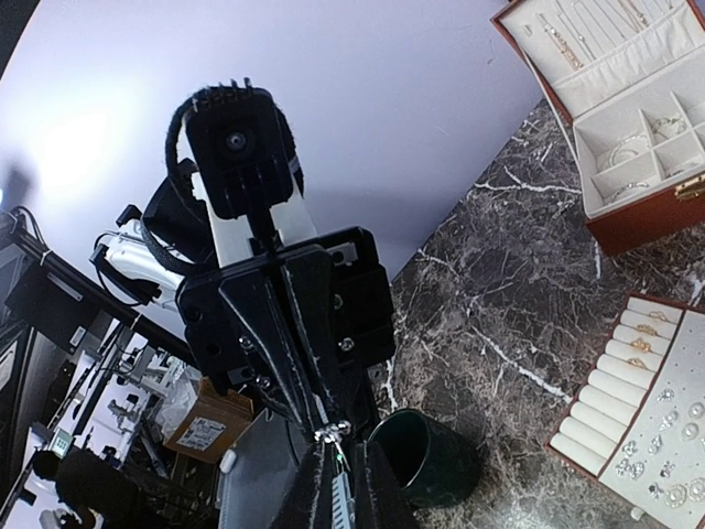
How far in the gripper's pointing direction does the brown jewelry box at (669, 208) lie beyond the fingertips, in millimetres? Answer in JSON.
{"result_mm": 187}
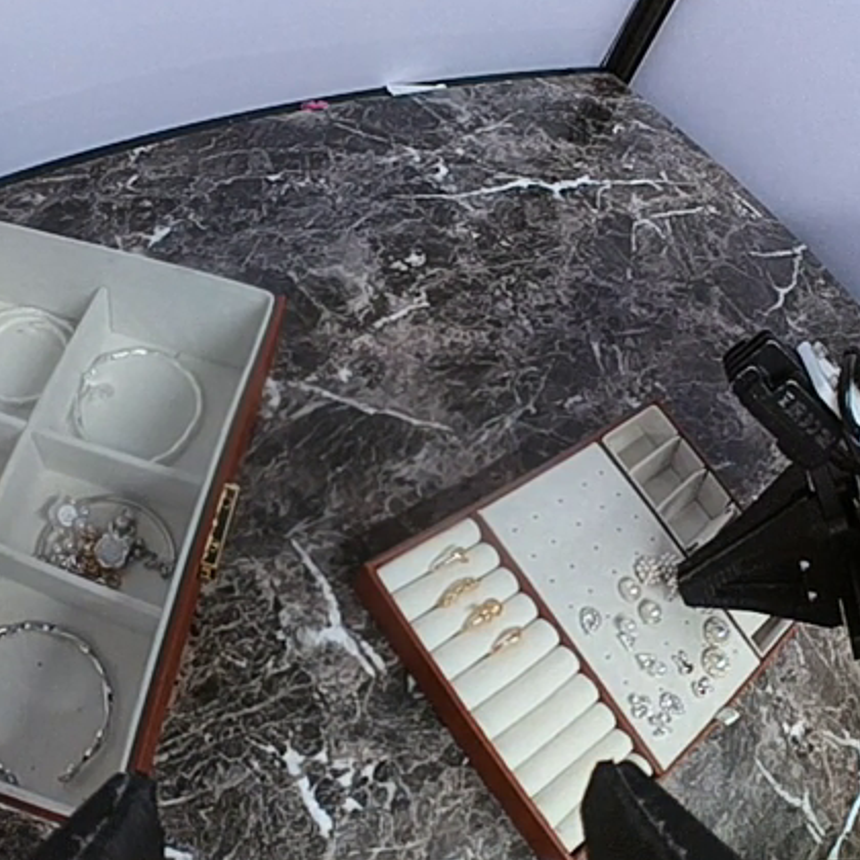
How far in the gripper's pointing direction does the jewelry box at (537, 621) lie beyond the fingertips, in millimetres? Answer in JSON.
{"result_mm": 173}
